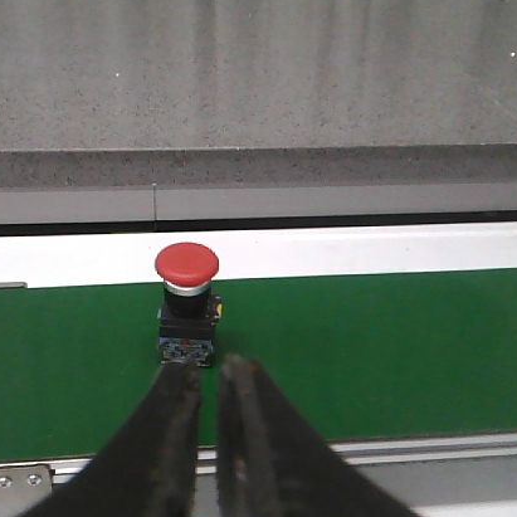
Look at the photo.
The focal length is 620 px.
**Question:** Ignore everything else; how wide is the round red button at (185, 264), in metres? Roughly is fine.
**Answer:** About 0.04m across.

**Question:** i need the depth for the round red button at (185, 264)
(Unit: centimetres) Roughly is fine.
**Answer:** 36cm from the camera.

